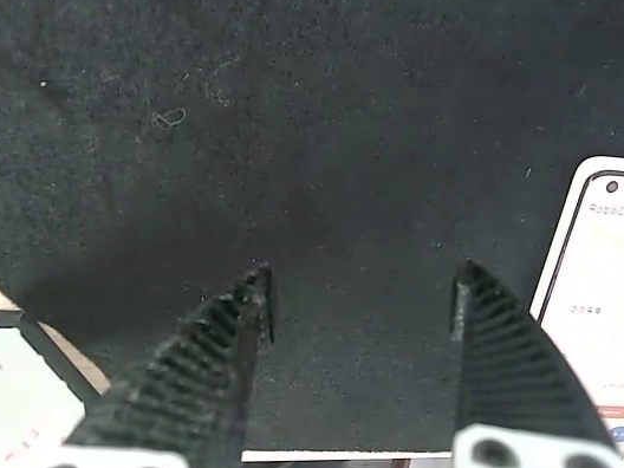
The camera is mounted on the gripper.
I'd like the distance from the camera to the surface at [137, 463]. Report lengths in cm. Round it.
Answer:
8 centimetres
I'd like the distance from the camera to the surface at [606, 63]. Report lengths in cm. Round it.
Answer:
19 centimetres
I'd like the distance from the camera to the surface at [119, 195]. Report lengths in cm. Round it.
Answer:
21 centimetres
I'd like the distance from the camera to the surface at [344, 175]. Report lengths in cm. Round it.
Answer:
21 centimetres
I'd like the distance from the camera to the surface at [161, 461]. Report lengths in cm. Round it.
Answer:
8 centimetres
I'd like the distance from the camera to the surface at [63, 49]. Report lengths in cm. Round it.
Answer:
18 centimetres
